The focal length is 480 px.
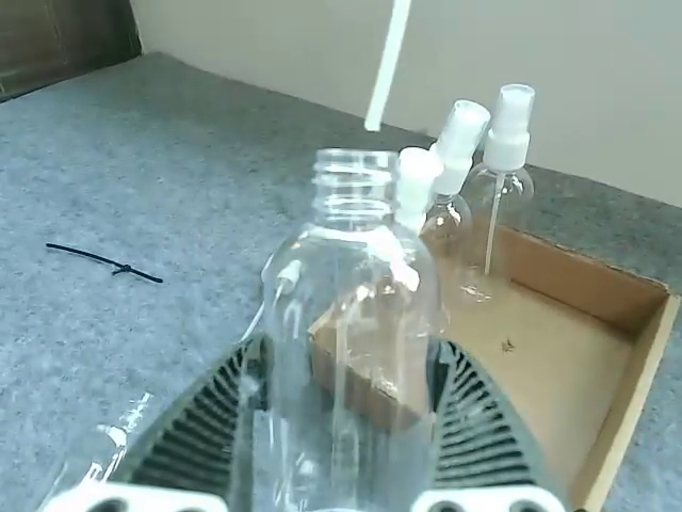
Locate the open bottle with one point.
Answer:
[352,309]

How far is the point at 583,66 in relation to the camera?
39.4 cm

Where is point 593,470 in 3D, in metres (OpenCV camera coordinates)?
(0.106, 0.095, 0.214)

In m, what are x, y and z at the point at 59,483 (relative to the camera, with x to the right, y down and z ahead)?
(-0.145, 0.112, 0.236)

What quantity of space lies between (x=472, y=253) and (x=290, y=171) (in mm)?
215

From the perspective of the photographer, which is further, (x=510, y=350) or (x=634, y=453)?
(x=510, y=350)

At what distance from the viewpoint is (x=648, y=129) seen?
1.289 ft

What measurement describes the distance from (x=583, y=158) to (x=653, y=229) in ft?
0.291

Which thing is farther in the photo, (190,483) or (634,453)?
(634,453)

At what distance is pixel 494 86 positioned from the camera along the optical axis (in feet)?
1.458

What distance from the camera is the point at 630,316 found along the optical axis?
298 mm

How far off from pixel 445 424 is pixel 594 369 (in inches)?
9.03

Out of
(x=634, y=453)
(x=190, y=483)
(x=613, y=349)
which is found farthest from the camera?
(x=613, y=349)

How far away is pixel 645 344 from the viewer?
10.46 inches

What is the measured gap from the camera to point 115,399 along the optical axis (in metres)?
0.271

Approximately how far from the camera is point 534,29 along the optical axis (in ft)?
1.312

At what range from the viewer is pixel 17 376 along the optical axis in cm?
28.3

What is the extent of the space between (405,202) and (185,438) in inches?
4.85
